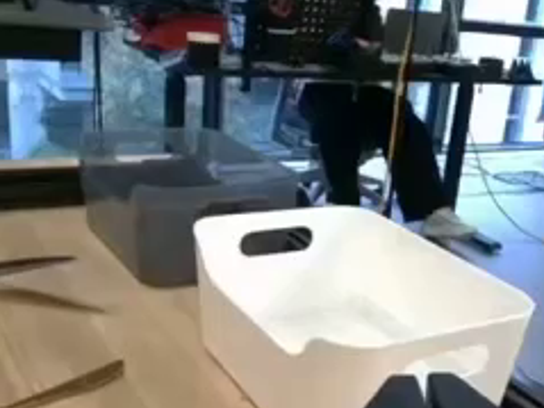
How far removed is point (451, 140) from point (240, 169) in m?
2.91

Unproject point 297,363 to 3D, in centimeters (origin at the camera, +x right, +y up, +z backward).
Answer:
(1.3, -7.8, -35.8)

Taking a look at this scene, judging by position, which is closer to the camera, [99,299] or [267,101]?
[99,299]

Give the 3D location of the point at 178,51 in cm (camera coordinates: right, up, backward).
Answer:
(-30.8, 51.5, -264.0)

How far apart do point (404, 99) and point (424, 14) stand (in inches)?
12.57

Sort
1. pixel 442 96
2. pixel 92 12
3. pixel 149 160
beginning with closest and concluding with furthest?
pixel 149 160
pixel 92 12
pixel 442 96

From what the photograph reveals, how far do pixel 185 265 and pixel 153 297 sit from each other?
0.114 feet

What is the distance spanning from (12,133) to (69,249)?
124.03 inches

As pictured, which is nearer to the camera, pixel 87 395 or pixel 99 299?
pixel 87 395

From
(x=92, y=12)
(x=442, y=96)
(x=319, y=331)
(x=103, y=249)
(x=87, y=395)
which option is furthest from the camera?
(x=442, y=96)

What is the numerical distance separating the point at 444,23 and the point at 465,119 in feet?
1.95

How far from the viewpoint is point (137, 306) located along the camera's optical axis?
54.8 cm

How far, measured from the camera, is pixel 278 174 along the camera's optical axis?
0.63 meters

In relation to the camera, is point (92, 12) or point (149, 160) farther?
point (92, 12)

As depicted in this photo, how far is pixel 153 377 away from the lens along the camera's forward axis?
45.4 cm

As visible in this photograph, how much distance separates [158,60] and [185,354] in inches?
90.74

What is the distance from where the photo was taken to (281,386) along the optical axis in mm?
382

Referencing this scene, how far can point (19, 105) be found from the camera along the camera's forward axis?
3589 mm

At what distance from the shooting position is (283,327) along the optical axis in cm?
51.3

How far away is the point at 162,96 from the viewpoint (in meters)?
2.95

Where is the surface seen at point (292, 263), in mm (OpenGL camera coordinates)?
(16, -42, -520)

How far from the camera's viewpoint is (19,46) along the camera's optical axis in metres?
1.08

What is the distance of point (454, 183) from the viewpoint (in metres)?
3.50
